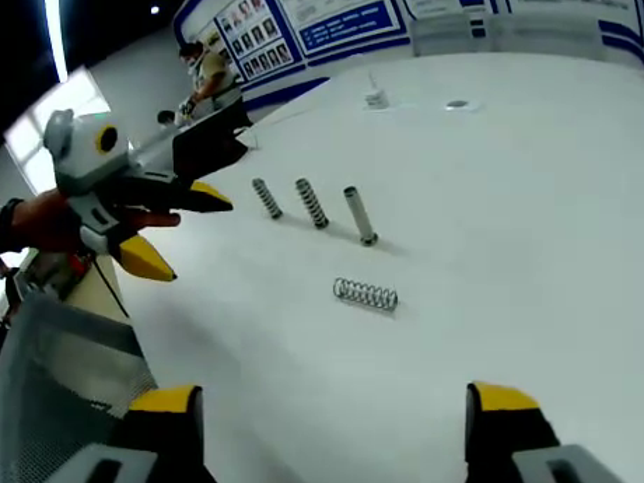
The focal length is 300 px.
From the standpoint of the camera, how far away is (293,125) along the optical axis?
0.699 metres

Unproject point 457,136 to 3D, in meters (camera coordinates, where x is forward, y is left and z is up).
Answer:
(0.357, -0.184, 0.146)

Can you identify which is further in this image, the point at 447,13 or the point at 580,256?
the point at 447,13

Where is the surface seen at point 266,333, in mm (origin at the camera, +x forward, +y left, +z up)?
(235, 47, -77)

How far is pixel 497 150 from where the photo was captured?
0.299 m

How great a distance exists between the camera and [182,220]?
526mm

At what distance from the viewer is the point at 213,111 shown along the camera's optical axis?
224.1 centimetres

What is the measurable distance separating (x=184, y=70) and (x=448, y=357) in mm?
5185

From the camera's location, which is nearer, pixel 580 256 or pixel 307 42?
pixel 580 256

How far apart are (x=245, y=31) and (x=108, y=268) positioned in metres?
3.201

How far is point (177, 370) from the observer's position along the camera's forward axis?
0.241 metres

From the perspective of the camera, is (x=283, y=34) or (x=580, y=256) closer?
(x=580, y=256)

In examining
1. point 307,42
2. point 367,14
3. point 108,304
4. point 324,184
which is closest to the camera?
point 324,184

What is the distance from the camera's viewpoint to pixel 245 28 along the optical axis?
2.684 metres

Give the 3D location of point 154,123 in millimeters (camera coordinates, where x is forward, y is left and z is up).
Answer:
(3736, 2574, 1808)

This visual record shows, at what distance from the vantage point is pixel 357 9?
6.103 ft

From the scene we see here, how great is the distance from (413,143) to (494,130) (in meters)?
0.120

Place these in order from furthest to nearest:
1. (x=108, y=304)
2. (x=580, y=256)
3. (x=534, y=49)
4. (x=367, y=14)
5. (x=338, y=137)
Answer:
1. (x=108, y=304)
2. (x=367, y=14)
3. (x=534, y=49)
4. (x=338, y=137)
5. (x=580, y=256)

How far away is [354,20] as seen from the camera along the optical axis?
195.8cm

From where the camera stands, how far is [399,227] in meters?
0.269

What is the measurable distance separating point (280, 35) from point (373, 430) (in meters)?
3.319

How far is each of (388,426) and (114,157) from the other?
30.8cm

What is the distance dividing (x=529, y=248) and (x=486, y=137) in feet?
0.679
